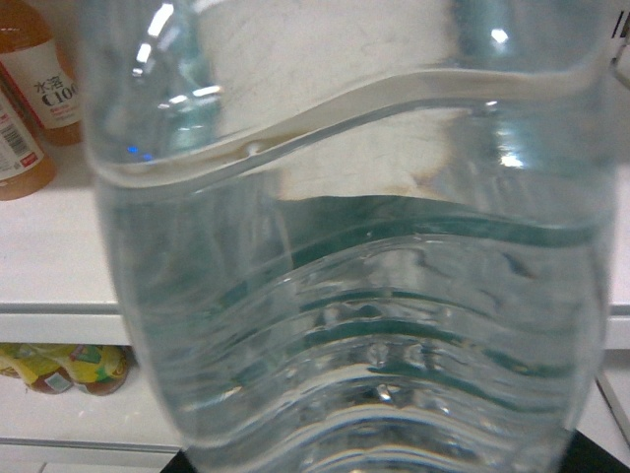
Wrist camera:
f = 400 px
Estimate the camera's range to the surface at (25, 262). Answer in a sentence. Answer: By my estimate, the surface at (25, 262) is 319 millimeters from the camera.
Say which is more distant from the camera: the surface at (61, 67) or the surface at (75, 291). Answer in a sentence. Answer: Given the surface at (61, 67) and the surface at (75, 291), the farther one from the lens is the surface at (61, 67).
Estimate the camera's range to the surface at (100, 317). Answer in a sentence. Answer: The scene depth at the surface at (100, 317) is 271 millimeters.
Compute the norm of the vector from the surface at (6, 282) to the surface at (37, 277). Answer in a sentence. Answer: Taking depth into account, the surface at (6, 282) and the surface at (37, 277) are 25 millimeters apart.
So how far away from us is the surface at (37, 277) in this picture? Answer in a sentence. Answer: The distance between the camera and the surface at (37, 277) comes out to 304 millimeters.
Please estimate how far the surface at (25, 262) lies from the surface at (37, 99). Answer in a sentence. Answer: Measured in 3D, the distance from the surface at (25, 262) to the surface at (37, 99) is 195 millimeters.
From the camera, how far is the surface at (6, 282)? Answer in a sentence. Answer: Along the camera's viewing axis, the surface at (6, 282) is 305 millimeters out.
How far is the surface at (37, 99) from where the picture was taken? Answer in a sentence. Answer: From the viewpoint of this photo, the surface at (37, 99) is 406 millimeters away.
